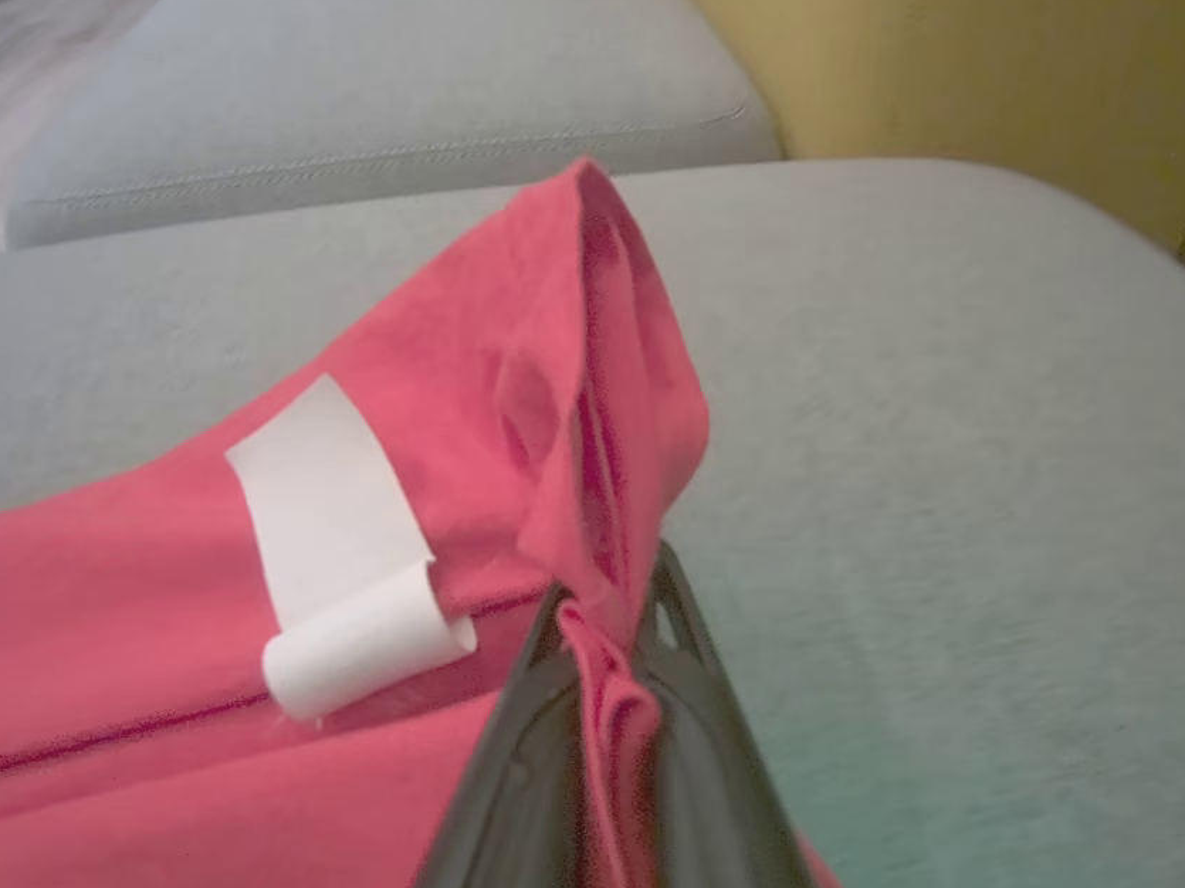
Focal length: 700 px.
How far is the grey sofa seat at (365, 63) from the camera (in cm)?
52.6
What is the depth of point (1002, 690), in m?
0.155
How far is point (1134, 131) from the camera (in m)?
0.450
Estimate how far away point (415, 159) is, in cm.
44.8
